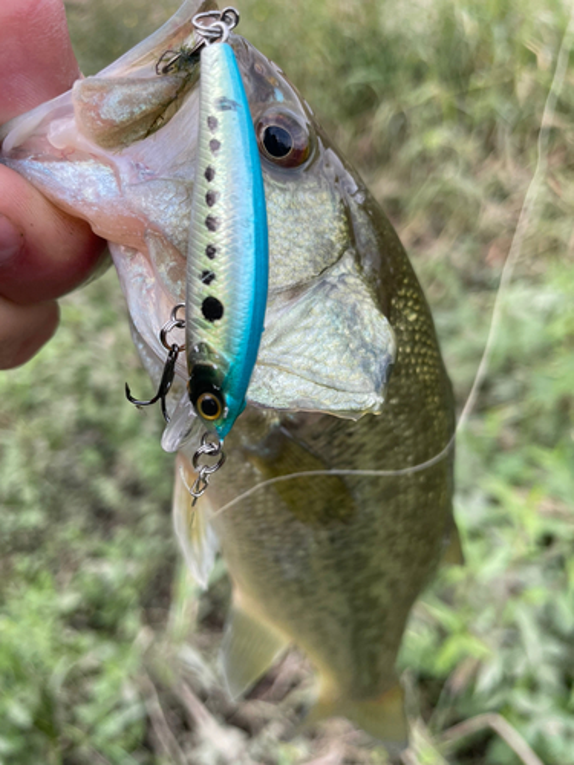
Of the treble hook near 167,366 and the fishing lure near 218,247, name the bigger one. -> the fishing lure
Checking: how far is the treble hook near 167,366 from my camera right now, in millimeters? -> 109 mm
